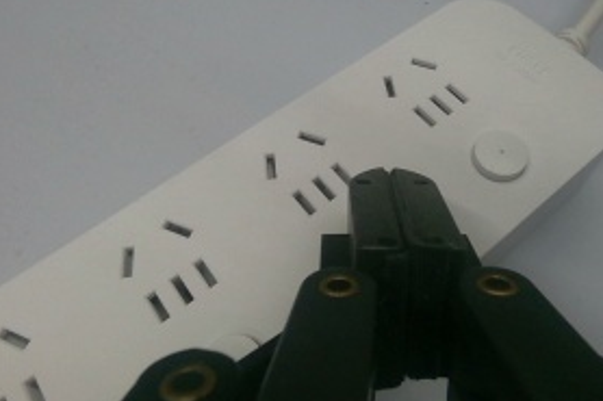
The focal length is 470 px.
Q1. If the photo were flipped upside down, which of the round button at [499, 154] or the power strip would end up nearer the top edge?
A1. the power strip

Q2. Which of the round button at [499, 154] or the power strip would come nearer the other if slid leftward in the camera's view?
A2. the round button

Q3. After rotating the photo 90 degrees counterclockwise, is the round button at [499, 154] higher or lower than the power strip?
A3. higher

